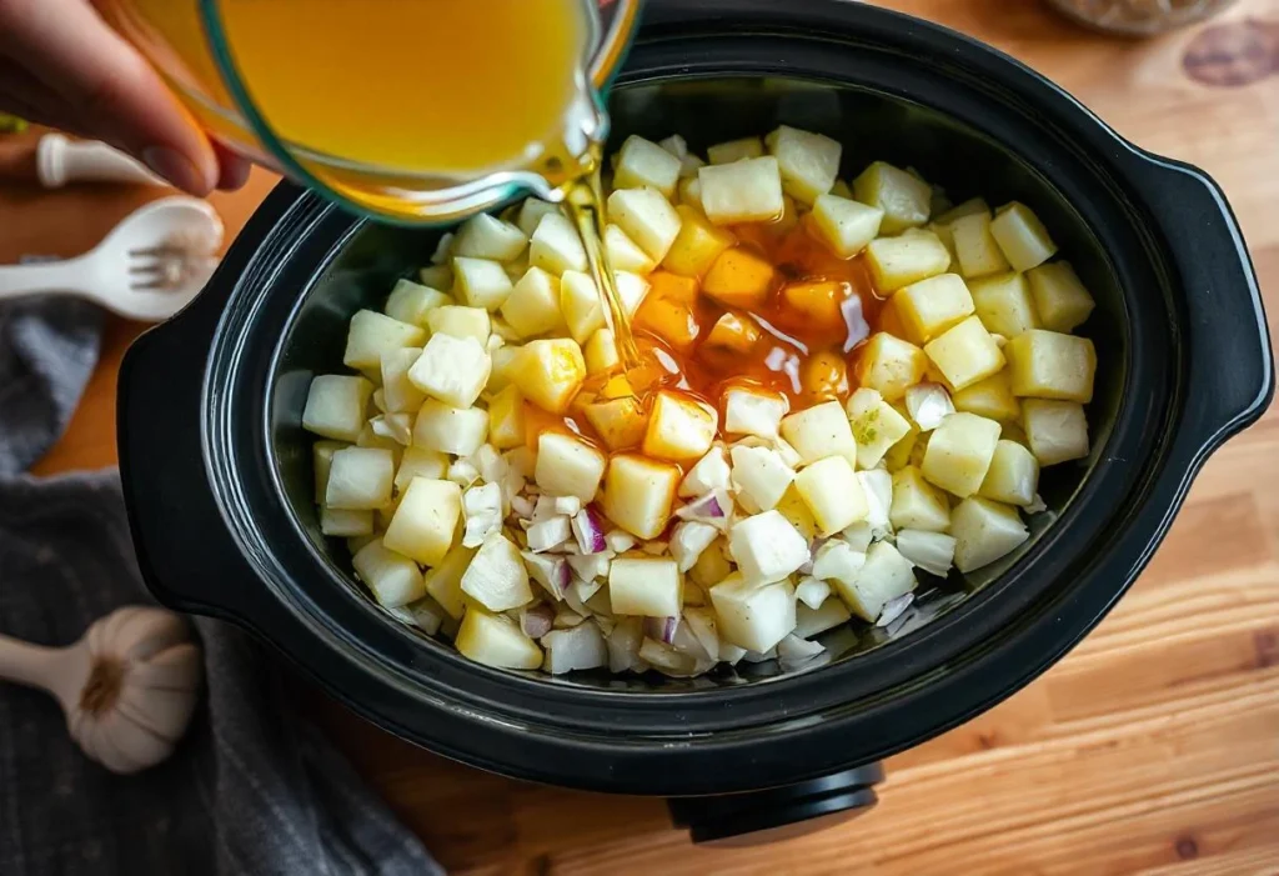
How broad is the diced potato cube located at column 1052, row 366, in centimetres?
2.8
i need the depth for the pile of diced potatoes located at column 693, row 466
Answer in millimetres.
513
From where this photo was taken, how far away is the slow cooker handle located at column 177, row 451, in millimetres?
480
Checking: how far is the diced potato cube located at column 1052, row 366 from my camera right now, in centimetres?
51.6
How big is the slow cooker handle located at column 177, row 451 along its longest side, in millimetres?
123
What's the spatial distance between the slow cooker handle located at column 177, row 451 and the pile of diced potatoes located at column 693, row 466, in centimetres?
15.1
